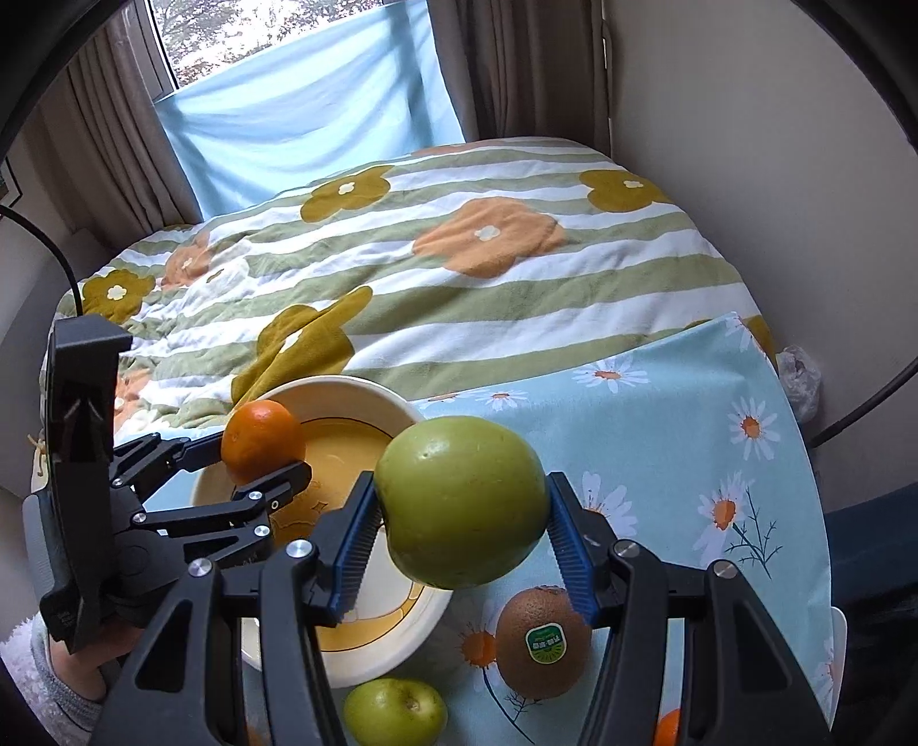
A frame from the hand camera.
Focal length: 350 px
Tell me the width of the green apple near column 462, row 505 in the real world. Report lengths in cm. Number only. -> 5
Can you tell me which is farther away, the daisy cloth near column 677, row 402 or the green apple near column 462, row 505? -> daisy cloth
